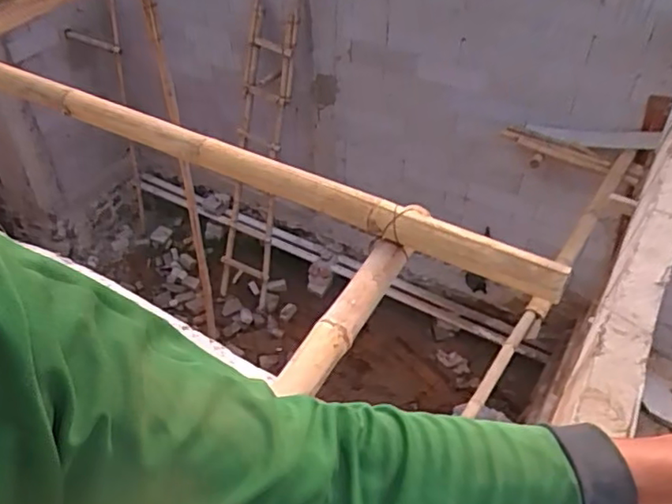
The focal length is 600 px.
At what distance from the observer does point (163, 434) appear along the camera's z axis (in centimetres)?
28.7

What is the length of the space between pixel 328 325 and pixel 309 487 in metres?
0.706

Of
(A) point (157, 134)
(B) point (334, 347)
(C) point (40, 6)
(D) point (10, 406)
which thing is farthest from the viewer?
(C) point (40, 6)

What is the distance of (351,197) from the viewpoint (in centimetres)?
119.6

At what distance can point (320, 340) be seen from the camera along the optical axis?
1042 mm

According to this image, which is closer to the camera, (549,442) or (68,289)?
(68,289)

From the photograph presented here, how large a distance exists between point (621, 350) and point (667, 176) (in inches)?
33.93

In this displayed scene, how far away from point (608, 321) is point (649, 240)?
1.290 ft

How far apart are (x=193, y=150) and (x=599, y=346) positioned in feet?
3.954

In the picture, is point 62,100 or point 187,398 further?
point 62,100

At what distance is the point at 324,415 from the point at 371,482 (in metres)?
0.051

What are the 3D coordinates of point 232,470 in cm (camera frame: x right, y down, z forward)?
(-5.5, 11.6, 31.6)

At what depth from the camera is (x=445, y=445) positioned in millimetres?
401

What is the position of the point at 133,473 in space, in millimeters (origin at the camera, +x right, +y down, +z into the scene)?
(-98, 107, 283)

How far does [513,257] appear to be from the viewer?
105.4cm

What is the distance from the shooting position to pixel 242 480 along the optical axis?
320 mm

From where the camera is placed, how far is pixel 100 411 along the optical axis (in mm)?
257

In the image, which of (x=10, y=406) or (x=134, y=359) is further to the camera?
(x=134, y=359)

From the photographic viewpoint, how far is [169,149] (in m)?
1.389

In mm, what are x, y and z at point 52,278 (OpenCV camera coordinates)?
(-126, 12, 256)

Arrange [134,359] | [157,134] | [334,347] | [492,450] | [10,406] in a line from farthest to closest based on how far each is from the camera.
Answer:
[157,134]
[334,347]
[492,450]
[134,359]
[10,406]

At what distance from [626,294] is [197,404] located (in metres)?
1.807

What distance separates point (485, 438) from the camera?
0.408 metres
